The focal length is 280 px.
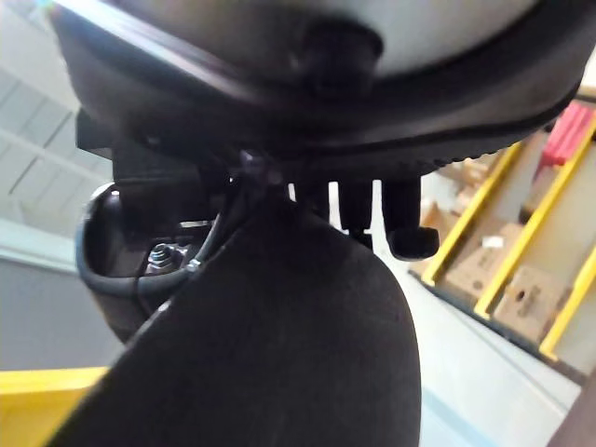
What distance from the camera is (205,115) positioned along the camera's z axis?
50 millimetres

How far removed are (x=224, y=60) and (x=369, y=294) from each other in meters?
0.064

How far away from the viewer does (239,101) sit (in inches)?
1.91

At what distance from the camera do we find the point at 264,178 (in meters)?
0.069

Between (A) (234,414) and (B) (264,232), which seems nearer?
(A) (234,414)

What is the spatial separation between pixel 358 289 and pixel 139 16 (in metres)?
0.071

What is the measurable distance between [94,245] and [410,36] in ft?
0.235

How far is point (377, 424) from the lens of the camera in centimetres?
6.1

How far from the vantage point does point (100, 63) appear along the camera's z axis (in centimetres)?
4.4

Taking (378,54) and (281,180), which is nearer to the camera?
(378,54)

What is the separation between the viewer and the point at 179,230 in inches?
2.58

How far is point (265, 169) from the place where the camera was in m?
0.067

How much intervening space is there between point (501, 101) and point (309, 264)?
0.052m

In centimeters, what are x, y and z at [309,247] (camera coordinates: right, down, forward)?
(0.2, 0.5, 7.3)

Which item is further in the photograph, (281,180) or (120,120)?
(281,180)

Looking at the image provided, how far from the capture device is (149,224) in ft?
0.209

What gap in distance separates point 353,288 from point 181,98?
0.059 meters

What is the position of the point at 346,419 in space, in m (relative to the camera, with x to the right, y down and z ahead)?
(0.009, 0.039, 0.057)

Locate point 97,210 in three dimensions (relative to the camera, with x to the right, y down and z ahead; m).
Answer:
(-0.046, -0.004, 0.063)

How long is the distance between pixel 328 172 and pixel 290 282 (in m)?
0.029

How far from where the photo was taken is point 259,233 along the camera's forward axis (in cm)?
6.5
